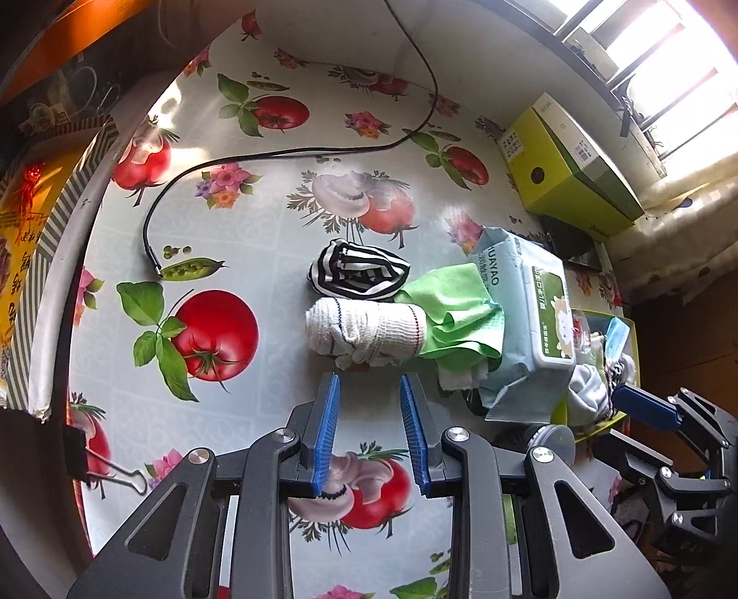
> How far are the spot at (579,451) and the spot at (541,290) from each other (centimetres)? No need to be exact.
~26 centimetres
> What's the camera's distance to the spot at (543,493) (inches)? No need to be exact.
~2 inches
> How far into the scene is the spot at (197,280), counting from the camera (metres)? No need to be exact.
~0.19 metres
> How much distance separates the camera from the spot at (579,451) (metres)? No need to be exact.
~0.27 metres
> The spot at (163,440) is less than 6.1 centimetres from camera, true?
no
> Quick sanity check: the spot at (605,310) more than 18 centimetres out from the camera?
yes
